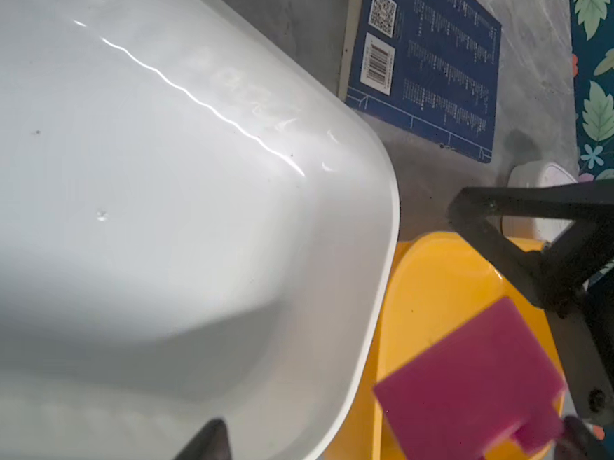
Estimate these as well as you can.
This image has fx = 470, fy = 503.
Question: Checking: how far is the surface at column 86, row 374 from my camera right now in mm? No need to be exact. Write numbers in words.
Answer: Two hundred thirty-four millimetres.

Question: Give me the depth of the surface at column 387, row 209. (in mm) No need to be exact. Write numbers in words.
Answer: Two hundred forty-six millimetres.

Question: I wonder if the surface at column 98, row 412 is further away from the camera than the surface at column 558, row 0. Return a boolean.
Answer: False

